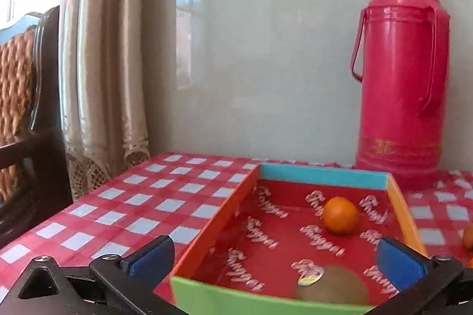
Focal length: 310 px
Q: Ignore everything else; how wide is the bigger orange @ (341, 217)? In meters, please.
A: Around 0.042 m across.
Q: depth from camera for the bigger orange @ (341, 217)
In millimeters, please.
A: I'd say 318 mm.
